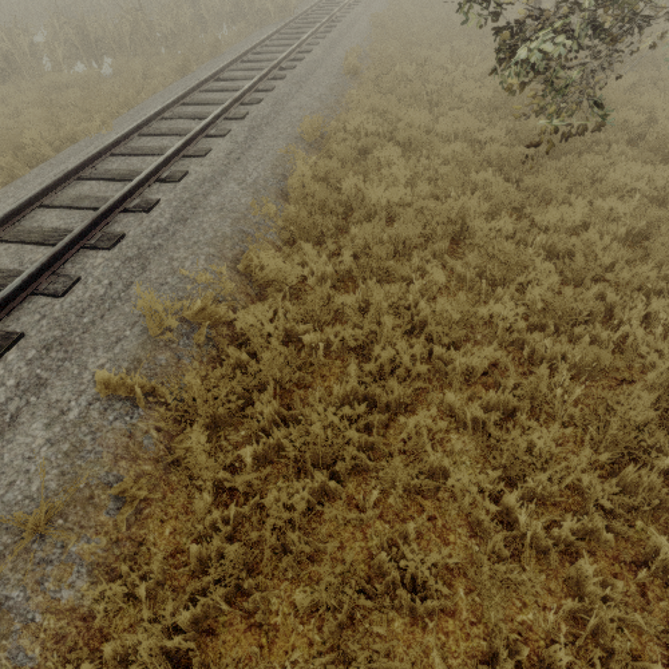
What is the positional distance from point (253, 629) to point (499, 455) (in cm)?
240

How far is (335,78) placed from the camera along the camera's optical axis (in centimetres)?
1221

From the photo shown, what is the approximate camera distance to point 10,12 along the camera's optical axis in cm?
2566

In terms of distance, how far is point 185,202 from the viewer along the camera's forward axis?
273 inches

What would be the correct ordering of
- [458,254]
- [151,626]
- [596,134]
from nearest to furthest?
[151,626] < [458,254] < [596,134]

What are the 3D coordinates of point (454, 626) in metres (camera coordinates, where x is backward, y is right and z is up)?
(-3.15, 0.88, -2.14)

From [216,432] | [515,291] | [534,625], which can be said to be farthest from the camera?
[515,291]

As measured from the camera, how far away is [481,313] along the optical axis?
4.90m

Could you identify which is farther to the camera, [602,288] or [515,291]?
[515,291]

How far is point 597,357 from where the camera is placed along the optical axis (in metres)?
4.58

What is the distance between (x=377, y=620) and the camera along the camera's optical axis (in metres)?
3.08

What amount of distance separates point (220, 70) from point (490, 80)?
7.56 metres

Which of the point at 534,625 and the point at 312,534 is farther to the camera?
the point at 312,534

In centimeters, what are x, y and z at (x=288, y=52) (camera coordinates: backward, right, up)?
(-1301, -141, 862)

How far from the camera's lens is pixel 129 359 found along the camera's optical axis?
4.61 m

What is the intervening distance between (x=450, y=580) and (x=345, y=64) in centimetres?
1332

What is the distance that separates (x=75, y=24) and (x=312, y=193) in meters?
15.9

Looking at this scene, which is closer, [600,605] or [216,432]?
[600,605]

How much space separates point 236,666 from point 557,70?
7441 mm

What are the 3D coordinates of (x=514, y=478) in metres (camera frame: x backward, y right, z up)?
(-3.88, 1.63, -1.30)

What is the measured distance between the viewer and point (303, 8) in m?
20.6

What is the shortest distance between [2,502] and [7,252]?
4.07m

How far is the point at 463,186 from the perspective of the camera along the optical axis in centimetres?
736
